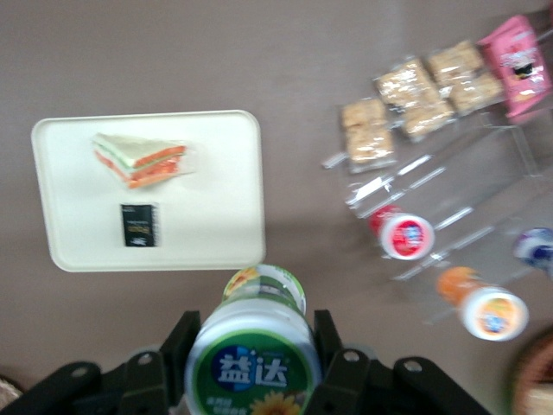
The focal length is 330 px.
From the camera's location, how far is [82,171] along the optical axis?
1.868ft

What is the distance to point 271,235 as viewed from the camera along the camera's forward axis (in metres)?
0.577

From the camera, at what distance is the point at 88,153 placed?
563 mm

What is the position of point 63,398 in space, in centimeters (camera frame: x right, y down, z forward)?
(-5.8, 5.1, 8.8)

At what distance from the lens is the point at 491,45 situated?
454 millimetres

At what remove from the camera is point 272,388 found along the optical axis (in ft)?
0.416

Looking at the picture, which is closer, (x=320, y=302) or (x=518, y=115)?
(x=518, y=115)

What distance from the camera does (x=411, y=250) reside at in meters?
0.393

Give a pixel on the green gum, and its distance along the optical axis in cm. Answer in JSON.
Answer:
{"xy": [256, 351], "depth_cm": 12.5}

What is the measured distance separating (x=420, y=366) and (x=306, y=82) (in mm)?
498

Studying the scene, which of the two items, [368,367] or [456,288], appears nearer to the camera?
[368,367]

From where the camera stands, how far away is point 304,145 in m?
0.547

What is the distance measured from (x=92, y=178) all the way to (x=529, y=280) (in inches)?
30.56

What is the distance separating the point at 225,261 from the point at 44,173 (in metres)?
0.349

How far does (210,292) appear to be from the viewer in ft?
1.966

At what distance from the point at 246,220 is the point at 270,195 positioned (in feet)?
0.193

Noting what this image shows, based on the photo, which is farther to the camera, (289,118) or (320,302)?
(320,302)

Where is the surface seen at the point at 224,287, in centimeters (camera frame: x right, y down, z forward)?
(-10.1, 14.2, 59.7)
